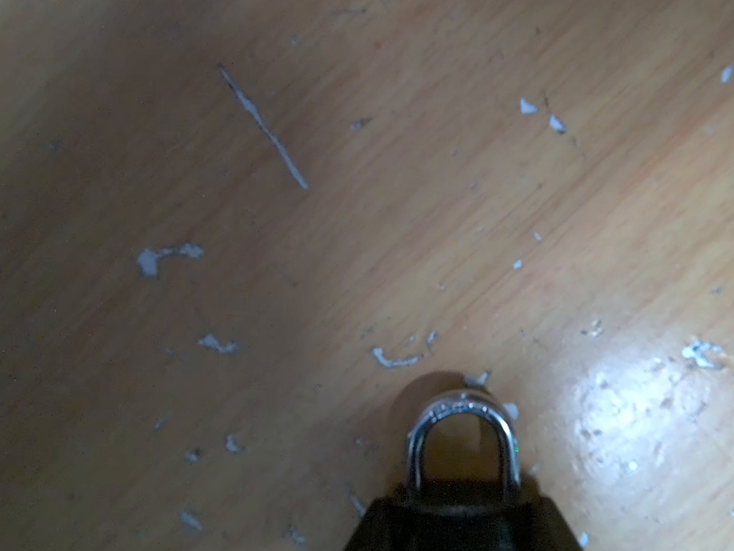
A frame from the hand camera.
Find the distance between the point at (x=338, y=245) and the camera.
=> Around 9.8 cm.
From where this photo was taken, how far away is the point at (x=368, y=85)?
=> Around 9.5 cm.
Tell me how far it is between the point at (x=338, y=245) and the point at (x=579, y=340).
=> Around 6.1 cm.
